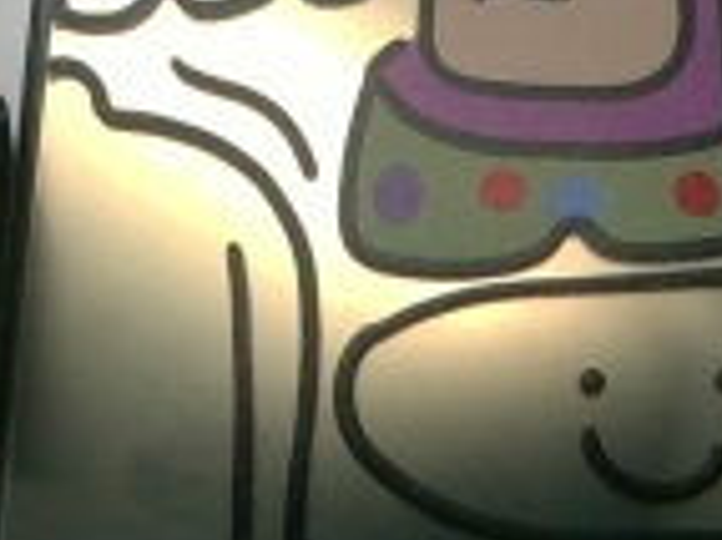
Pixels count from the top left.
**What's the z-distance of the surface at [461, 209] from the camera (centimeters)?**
Maybe 8 cm.

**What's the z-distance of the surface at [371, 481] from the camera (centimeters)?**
Maybe 8 cm.

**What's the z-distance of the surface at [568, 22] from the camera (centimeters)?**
Maybe 8 cm.

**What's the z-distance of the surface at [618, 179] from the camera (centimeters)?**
Maybe 8 cm.

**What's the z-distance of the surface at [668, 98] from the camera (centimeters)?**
Maybe 8 cm.

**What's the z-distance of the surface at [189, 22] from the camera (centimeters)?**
Maybe 9 cm.

